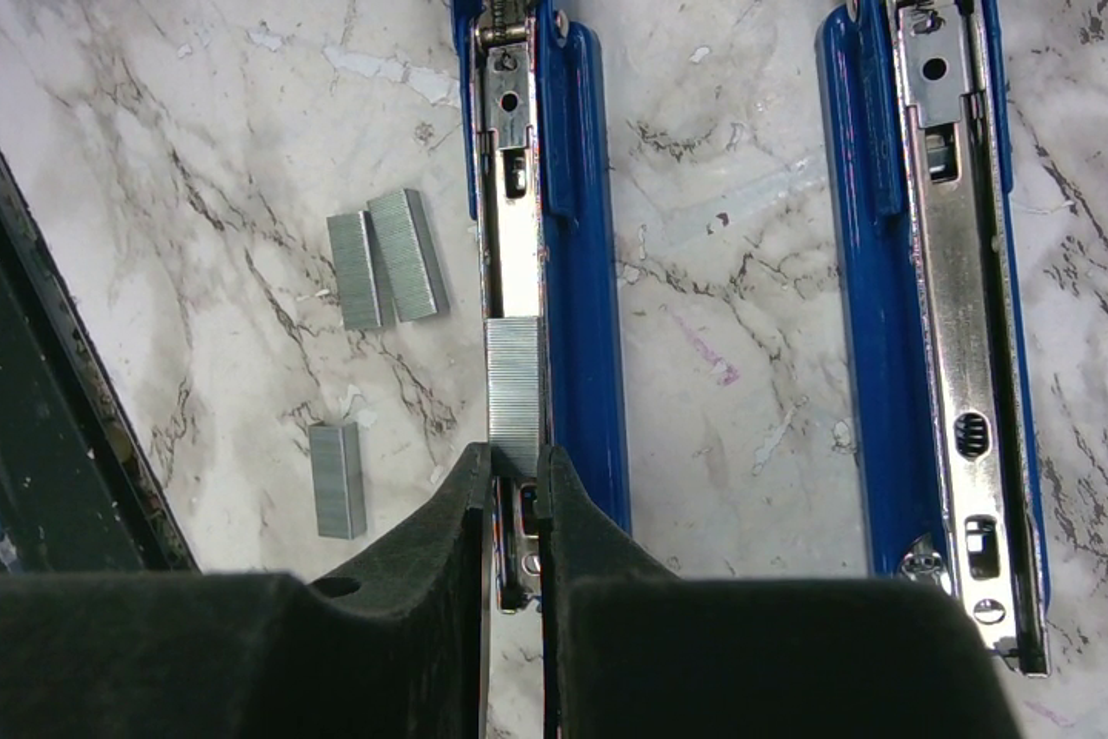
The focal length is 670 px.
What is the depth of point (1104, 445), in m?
0.148
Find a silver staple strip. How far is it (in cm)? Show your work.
Location: (514, 393)
Opposite edges: (512, 317), (515, 470)
Apparent size = sqrt((515 - 512)^2 + (470 - 317)^2) = 153 px
True size: about 3.3 cm
Distance = focal length * true size / apparent size = 670 * 3.3 / 153 = 14.5 cm
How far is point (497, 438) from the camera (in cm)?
14.6
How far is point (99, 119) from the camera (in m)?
0.216
